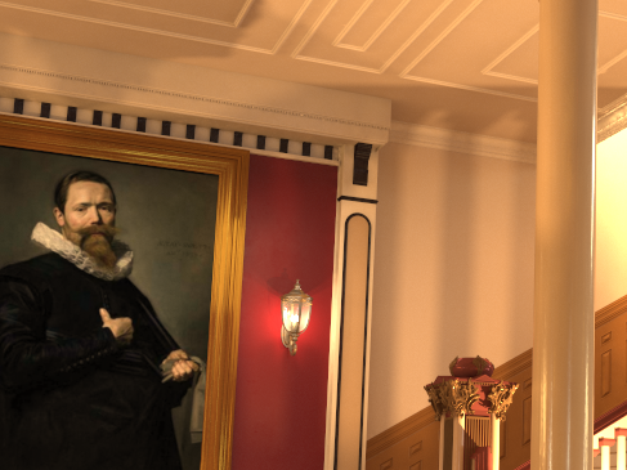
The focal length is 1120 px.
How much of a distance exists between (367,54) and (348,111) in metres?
0.94

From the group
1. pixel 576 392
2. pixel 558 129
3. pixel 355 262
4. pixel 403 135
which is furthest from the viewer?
pixel 403 135

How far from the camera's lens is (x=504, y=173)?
1214cm

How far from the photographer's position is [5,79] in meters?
10.2

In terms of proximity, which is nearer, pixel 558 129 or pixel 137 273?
pixel 558 129

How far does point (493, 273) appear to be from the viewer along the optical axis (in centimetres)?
1184

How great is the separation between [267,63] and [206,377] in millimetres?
2928

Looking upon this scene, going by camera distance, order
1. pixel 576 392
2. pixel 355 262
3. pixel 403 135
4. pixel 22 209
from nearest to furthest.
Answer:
pixel 576 392 < pixel 22 209 < pixel 355 262 < pixel 403 135

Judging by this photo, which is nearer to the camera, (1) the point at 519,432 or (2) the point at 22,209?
(2) the point at 22,209

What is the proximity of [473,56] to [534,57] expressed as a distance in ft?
1.81

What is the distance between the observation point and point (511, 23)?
943 cm

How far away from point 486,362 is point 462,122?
16.0ft

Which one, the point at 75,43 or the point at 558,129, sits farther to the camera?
the point at 75,43

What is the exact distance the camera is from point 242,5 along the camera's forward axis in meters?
9.43

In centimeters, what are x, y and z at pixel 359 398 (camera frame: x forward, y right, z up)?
(1072, 47, -158)

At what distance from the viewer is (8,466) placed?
977 centimetres

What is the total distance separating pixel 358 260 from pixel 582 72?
4828 mm

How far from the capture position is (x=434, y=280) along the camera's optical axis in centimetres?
1162

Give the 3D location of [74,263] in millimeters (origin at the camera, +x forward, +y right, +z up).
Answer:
(10335, -2125, -271)

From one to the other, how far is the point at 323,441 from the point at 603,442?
12.2 feet

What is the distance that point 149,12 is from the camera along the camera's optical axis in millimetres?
9661

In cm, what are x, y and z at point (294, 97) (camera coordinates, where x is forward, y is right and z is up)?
(1091, -18, 129)

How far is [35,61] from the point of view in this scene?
10271 mm
